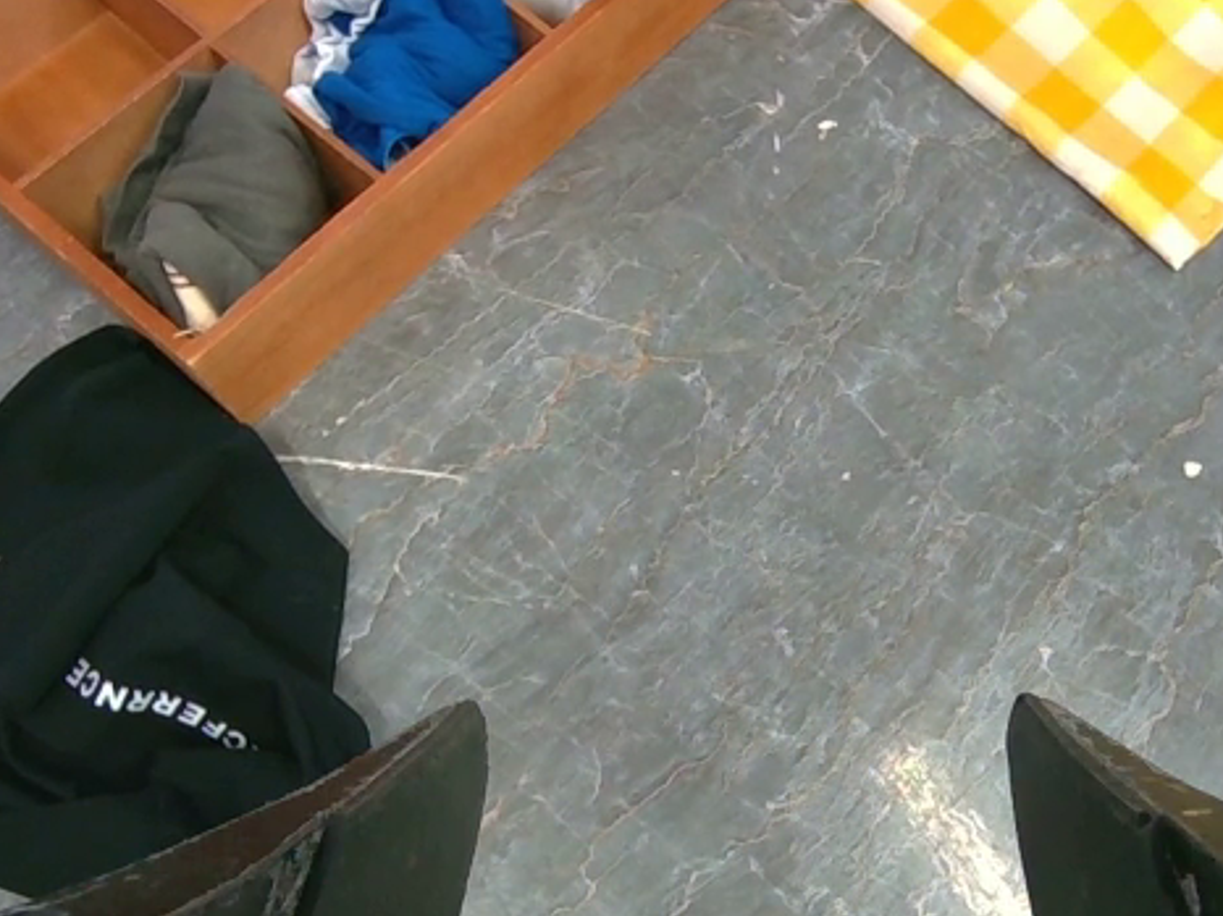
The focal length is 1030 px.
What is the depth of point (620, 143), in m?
0.411
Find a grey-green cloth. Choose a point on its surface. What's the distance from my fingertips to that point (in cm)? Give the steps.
Where the fingertips would meet: pixel (745, 723), depth ~ 14.9 cm
Grey-green cloth: pixel (221, 198), depth ~ 34.0 cm
Forward = object depth - fingertip depth = 34.0 - 14.9 = 19.1 cm
Right of the fingertips ~ -17.7 cm
Down from the fingertips ~ -15.1 cm
Distance = sqrt(forward**2 + right**2 + down**2) = sqrt(19.1**2 + (-17.7)**2 + (-15.1)**2) = 30.1 cm
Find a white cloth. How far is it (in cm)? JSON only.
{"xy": [337, 1], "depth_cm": 36.7}
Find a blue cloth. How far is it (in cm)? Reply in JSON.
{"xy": [436, 40], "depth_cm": 35.8}
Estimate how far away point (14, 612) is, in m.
0.316
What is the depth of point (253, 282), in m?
0.337
